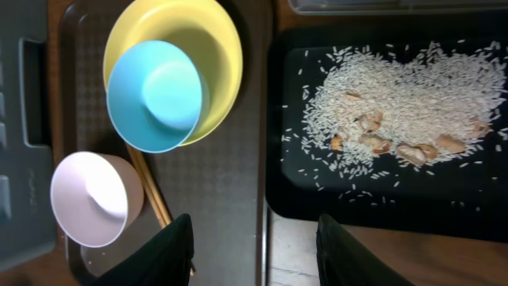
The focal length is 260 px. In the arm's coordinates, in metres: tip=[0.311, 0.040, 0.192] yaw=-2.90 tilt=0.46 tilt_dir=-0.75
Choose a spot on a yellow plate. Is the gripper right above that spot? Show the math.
Yellow plate: pixel (189, 23)
Spot straight below the gripper: (299, 164)
Gap right in the image ≈ -0.130 m
Gap up in the image ≈ 0.163 m
Image right, in the arm's axes = (cos(yaw), sin(yaw)) = (cos(-2.90), sin(-2.90)) = (-0.971, -0.239)
Image up, in the arm's axes = (-sin(yaw), cos(yaw)) = (0.239, -0.971)
Move = gap right × image right + gap up × image up = -0.130 × (-0.971, -0.239) + 0.163 × (0.239, -0.971) = (0.165, -0.127) m
Target = tip + move = (0.311, 0.040) + (0.165, -0.127) = (0.476, -0.087) m
Distance to move = √(0.165² + (-0.127)²) = 0.208 m
Lined up (within 0.02 m)? 0.208 ≥ 0.02, so no
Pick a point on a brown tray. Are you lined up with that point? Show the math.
Brown tray: pixel (205, 173)
Spot straight below the gripper: (299, 164)
Gap right in the image ≈ -0.115 m
Gap up in the image ≈ -0.016 m
Image right, in the arm's axes = (cos(yaw), sin(yaw)) = (cos(-2.90), sin(-2.90)) = (-0.971, -0.239)
Image up, in the arm's axes = (-sin(yaw), cos(yaw)) = (0.239, -0.971)
Move = gap right × image right + gap up × image up = -0.115 × (-0.971, -0.239) + (-0.016) × (0.239, -0.971) = (0.108, 0.043) m
Target = tip + move = (0.311, 0.040) + (0.108, 0.043) = (0.419, 0.083) m
Distance to move = √(0.108² + 0.043²) = 0.116 m
Lined up (within 0.02 m)? 0.116 ≥ 0.02, so no
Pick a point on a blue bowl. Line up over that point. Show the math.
Blue bowl: pixel (155, 87)
Spot straight below the gripper: (299, 164)
Gap right in the image ≈ -0.174 m
Gap up in the image ≈ 0.089 m
Image right, in the arm's axes = (cos(yaw), sin(yaw)) = (cos(-2.90), sin(-2.90)) = (-0.971, -0.239)
Image up, in the arm's axes = (-sin(yaw), cos(yaw)) = (0.239, -0.971)
Move = gap right × image right + gap up × image up = -0.174 × (-0.971, -0.239) + 0.089 × (0.239, -0.971) = (0.190, -0.045) m
Target = tip + move = (0.311, 0.040) + (0.190, -0.045) = (0.501, -0.005) m
Distance to move = √(0.190² + (-0.045)²) = 0.195 m
Lined up already (within 0.02 m)? 0.195 ≥ 0.02, so no
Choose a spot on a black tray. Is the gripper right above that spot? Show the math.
Black tray: pixel (422, 213)
Spot straight below the gripper: (299, 164)
Gap right in the image ≈ 0.123 m
Gap up in the image ≈ -0.043 m
Image right, in the arm's axes = (cos(yaw), sin(yaw)) = (cos(-2.90), sin(-2.90)) = (-0.971, -0.239)
Image up, in the arm's axes = (-sin(yaw), cos(yaw)) = (0.239, -0.971)
Move = gap right × image right + gap up × image up = 0.123 × (-0.971, -0.239) + (-0.043) × (0.239, -0.971) = (-0.130, 0.012) m
Target = tip + move = (0.311, 0.040) + (-0.130, 0.012) = (0.181, 0.052) m
Distance to move = √((-0.130)² + 0.012²) = 0.131 m
Lined up (within 0.02 m)? 0.131 ≥ 0.02, so no
